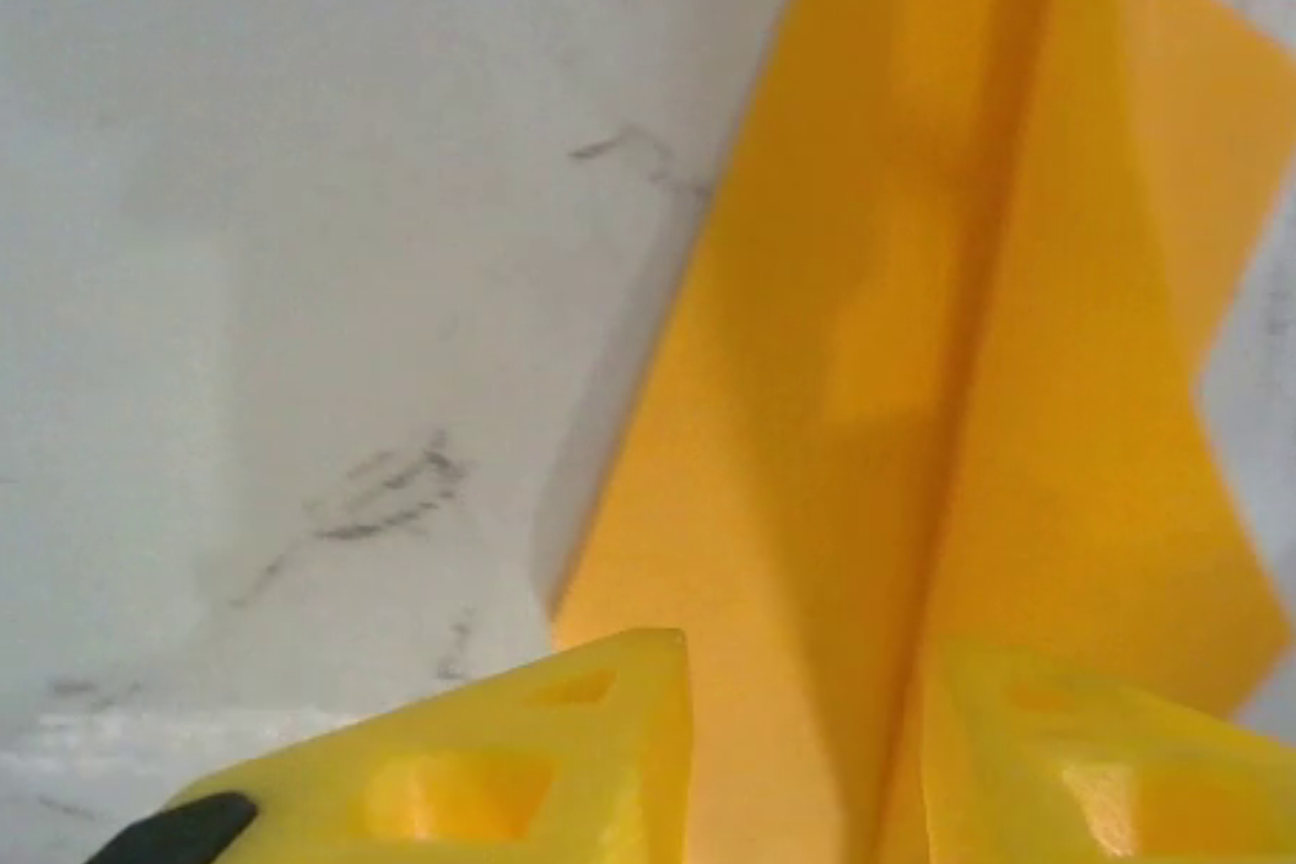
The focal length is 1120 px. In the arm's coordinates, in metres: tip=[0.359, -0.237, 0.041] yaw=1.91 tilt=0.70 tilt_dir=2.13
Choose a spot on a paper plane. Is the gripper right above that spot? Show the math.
Paper plane: pixel (973, 376)
Going straight down, the gripper lands at: (626, 540)
Error right in the image ≈ 0.049 m
Error up in the image ≈ 0.007 m
Image right, in the arm's axes = (cos(yaw), sin(yaw)) = (cos(1.91), sin(1.91)) = (-0.333, 0.943)
Image up, in the arm's axes = (-sin(yaw), cos(yaw)) = (-0.943, -0.333)
Move = error right × image right + error up × image up = 0.049 × (-0.333, 0.943) + 0.007 × (-0.943, -0.333) = (-0.023, 0.044) m
Target = tip + move = (0.359, -0.237) + (-0.023, 0.044) = (0.336, -0.193) m
Length of the move = √((-0.023)² + 0.044²) = 0.050 m
Lined up (within 0.02 m)? 0.050 ≥ 0.02, so no
